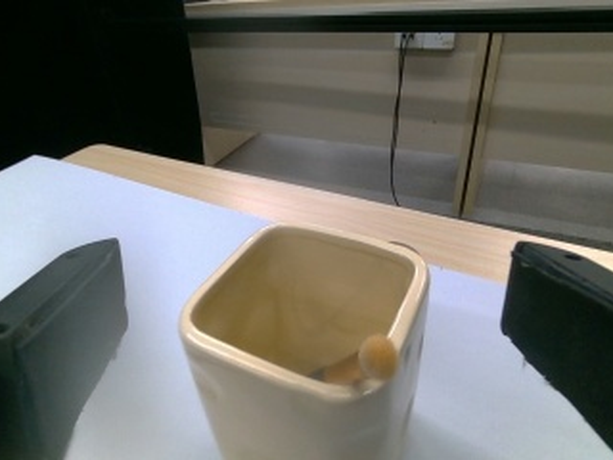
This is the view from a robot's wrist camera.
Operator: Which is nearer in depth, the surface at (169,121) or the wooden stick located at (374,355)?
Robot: wooden stick located at (374,355)
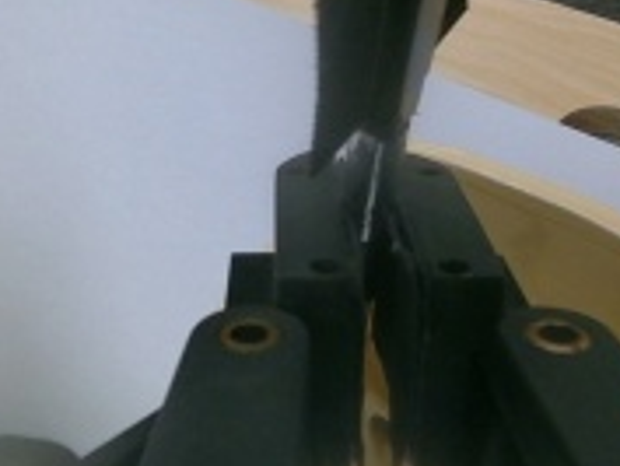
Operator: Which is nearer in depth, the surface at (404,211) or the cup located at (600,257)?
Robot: surface at (404,211)
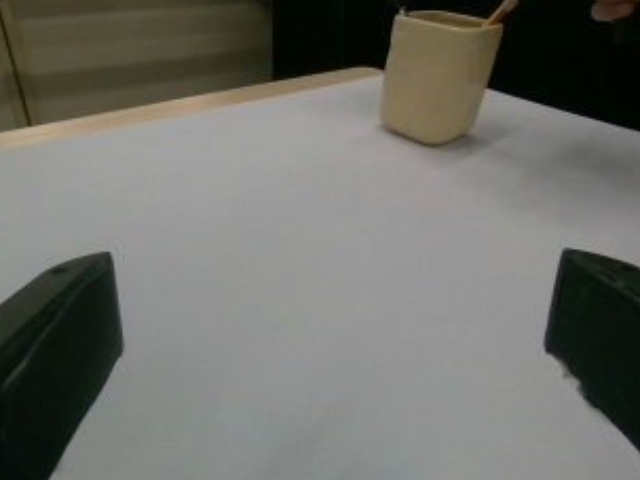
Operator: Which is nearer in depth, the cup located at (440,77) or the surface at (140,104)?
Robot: cup located at (440,77)
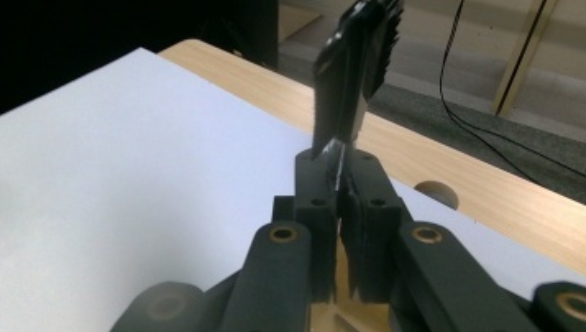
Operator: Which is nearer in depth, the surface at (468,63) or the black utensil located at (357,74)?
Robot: black utensil located at (357,74)
